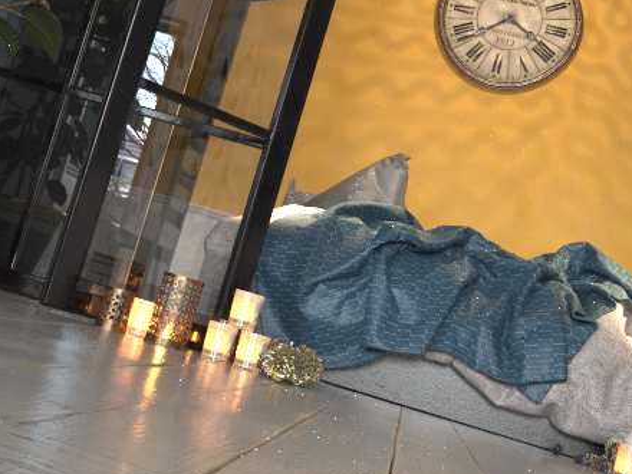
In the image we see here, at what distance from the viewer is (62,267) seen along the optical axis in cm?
333

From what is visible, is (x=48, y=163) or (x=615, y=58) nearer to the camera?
(x=48, y=163)

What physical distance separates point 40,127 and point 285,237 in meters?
0.89

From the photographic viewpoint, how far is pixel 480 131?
6.41 m

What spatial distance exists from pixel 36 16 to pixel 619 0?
3858 mm

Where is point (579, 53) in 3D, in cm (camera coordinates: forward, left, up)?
(641, -132, 92)

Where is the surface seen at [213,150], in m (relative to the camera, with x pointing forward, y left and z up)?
(3.59, 0.29, 0.25)

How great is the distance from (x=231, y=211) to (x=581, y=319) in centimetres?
121

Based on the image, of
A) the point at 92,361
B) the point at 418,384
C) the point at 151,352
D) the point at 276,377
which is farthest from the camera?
the point at 418,384

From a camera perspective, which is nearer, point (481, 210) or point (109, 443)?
point (109, 443)

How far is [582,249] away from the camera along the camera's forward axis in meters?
4.67

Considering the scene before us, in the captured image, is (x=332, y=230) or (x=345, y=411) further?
(x=332, y=230)

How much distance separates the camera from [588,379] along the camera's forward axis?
3.98 m

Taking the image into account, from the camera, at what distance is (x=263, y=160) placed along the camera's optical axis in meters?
3.71

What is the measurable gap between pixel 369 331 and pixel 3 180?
1.23 meters

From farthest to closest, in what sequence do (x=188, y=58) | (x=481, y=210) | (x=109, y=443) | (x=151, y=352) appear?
(x=481, y=210) > (x=188, y=58) > (x=151, y=352) > (x=109, y=443)

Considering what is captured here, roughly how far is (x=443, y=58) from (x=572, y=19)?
665 millimetres

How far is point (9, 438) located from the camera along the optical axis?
97 cm

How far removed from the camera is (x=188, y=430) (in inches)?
56.3

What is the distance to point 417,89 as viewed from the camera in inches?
254

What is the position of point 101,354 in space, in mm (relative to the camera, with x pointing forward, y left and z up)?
(2246, 381, -207)

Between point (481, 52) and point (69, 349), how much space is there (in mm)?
4586

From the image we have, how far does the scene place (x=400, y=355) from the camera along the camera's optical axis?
4.18 m
